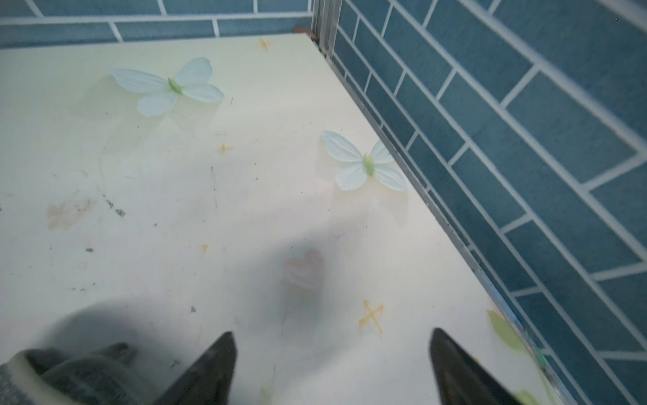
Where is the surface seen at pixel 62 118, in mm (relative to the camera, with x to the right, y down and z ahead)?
(-249, -78, 217)

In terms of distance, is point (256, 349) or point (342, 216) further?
point (342, 216)

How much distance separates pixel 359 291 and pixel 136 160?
0.762 feet

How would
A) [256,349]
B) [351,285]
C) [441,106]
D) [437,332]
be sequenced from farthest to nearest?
[441,106] > [351,285] > [256,349] > [437,332]

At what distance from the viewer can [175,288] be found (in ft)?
0.558

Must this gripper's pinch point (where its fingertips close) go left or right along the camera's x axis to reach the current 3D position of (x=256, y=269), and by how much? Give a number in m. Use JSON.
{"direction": "left", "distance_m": 0.056}

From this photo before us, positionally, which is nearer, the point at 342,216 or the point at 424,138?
the point at 342,216

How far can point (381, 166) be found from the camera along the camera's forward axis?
270mm

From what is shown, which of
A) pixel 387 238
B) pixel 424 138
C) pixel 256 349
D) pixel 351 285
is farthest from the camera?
pixel 424 138

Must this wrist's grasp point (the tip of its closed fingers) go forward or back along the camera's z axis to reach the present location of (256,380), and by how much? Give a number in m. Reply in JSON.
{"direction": "forward", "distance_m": 0.058}

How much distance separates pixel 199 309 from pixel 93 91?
0.248 metres

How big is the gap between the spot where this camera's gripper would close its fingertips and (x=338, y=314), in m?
0.094

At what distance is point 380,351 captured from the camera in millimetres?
177

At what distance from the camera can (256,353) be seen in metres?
0.160

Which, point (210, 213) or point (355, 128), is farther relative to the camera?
point (355, 128)

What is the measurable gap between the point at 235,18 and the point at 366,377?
437 mm

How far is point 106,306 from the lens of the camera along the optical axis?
6.17 inches

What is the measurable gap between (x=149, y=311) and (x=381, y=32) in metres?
0.406

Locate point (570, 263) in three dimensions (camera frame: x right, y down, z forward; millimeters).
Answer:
(220, 48, 201)

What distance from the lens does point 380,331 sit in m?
0.183

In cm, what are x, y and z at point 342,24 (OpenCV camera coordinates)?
(3.4, -29.4, 39.4)

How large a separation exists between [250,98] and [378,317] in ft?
0.870

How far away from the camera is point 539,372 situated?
0.195m

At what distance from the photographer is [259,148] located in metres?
0.246

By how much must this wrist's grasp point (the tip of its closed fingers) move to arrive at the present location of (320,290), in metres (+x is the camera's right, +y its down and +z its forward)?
(-0.003, 0.015, 0.094)

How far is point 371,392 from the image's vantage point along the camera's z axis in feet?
0.535

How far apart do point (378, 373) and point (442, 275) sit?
0.339 feet
